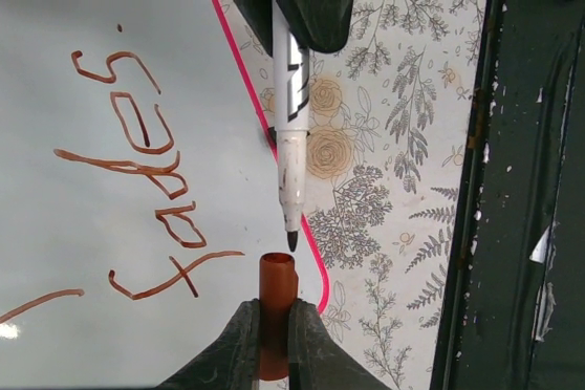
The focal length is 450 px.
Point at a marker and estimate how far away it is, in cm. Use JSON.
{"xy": [289, 55], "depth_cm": 12.0}
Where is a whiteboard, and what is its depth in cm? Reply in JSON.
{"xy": [18, 194], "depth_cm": 19.7}
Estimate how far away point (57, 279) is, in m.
0.20
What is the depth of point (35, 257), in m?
0.20
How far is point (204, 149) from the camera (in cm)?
27.5
